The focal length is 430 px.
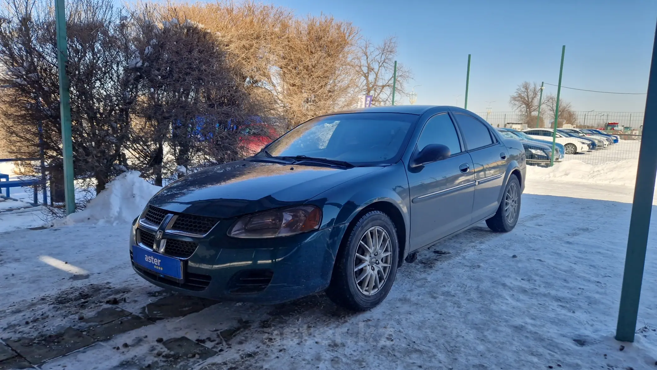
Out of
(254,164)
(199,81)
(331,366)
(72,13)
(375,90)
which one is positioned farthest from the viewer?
(375,90)

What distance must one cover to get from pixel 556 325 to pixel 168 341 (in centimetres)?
254

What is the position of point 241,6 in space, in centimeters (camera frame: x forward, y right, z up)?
(1338, -268, 550)

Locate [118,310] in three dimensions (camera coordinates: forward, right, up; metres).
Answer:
(3.13, -1.52, -0.90)

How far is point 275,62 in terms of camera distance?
1352cm

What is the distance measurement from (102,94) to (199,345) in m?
4.98

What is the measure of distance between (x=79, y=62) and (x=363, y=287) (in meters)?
5.30

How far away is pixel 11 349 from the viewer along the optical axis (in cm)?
258

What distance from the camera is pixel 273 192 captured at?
9.30ft

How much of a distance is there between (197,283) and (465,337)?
172 cm

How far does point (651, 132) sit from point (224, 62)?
7036 mm

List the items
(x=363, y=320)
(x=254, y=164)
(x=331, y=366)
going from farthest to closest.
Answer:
(x=254, y=164)
(x=363, y=320)
(x=331, y=366)

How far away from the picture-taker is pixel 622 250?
15.5 feet

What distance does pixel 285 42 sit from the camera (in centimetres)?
1377

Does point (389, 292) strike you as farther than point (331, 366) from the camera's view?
Yes

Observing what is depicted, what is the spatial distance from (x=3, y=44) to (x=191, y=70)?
2.51 m

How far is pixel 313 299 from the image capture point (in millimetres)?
3340

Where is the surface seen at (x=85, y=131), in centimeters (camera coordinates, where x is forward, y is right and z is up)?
(628, -352, 78)

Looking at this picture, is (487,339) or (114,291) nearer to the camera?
(487,339)

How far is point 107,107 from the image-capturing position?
636 centimetres

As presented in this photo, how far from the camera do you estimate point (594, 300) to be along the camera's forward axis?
3.35m

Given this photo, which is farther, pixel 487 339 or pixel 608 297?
pixel 608 297

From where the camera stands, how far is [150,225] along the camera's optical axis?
2955 mm
